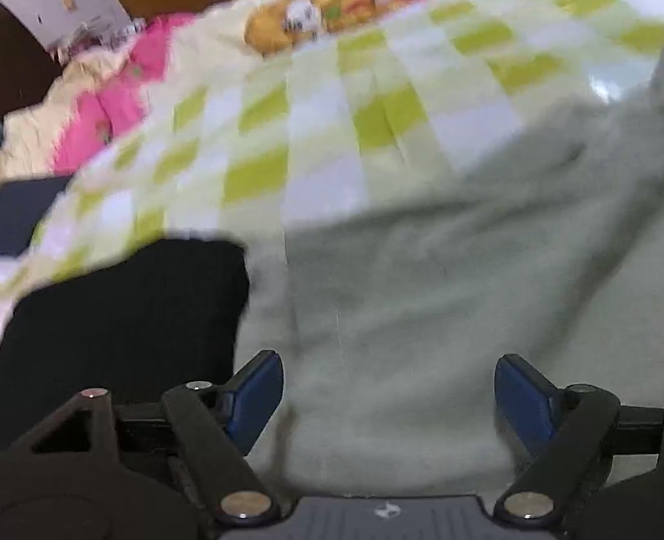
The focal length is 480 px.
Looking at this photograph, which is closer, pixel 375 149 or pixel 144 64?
pixel 375 149

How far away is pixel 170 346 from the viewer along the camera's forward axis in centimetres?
23.3

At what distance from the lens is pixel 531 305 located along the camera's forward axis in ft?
0.55

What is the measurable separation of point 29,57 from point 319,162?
4.171 ft

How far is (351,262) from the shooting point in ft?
0.67

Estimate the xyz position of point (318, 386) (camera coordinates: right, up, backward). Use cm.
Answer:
(-0.6, -4.5, -18.3)

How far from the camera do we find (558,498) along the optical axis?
5.8 centimetres

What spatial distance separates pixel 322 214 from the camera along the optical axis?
29.6cm

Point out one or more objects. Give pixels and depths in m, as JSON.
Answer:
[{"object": "folded black garment", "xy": [123, 310], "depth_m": 0.261}]

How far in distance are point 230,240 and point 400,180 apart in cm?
10.7

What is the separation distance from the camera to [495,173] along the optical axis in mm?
209

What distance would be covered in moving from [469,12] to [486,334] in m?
0.41

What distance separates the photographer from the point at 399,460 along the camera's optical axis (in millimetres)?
154

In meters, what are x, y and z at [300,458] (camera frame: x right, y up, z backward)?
(-0.013, -0.070, -0.169)

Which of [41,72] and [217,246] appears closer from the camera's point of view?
[217,246]

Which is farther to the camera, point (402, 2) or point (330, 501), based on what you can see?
point (402, 2)

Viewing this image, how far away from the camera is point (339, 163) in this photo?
1.066 ft

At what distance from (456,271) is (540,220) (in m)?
0.04
